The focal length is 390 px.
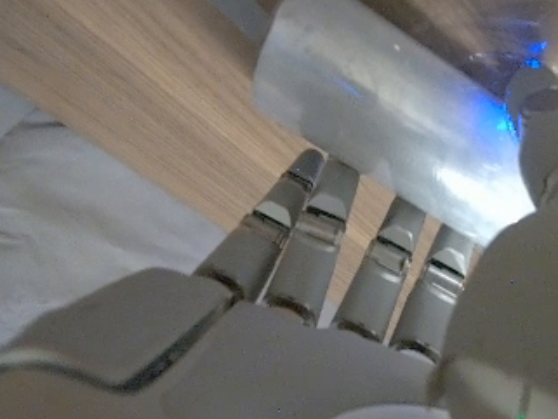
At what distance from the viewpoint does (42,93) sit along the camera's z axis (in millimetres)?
345

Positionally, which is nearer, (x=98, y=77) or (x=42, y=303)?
(x=98, y=77)

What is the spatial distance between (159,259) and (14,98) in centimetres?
15.9

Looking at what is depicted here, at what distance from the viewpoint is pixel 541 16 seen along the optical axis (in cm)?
10.0

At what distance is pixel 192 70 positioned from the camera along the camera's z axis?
21.8 cm

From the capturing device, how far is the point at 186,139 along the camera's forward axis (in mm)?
287

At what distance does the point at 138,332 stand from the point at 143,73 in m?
0.204

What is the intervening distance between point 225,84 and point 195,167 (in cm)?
11.6

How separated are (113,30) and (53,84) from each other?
11.8cm

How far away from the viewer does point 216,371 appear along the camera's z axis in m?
0.062

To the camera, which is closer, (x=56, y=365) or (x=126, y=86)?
(x=56, y=365)

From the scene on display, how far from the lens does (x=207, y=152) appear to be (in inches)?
11.31

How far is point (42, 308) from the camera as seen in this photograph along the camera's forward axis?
13.61 inches

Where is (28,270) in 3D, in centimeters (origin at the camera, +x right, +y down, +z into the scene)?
(-18.4, 4.6, 34.9)

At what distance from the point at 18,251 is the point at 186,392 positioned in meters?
0.342

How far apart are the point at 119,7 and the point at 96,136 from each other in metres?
0.174

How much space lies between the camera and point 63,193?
0.374 m

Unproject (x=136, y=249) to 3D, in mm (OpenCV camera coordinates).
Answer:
(-120, 35, 383)

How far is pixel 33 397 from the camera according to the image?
0.059 m

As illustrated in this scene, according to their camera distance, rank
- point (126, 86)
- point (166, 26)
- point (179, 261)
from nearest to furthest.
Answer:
point (166, 26) → point (126, 86) → point (179, 261)

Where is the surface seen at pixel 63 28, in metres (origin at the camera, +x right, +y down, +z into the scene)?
(-0.111, -0.089, 0.252)

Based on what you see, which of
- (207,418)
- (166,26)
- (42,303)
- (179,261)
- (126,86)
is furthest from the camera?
(179,261)

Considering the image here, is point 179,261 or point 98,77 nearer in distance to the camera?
point 98,77
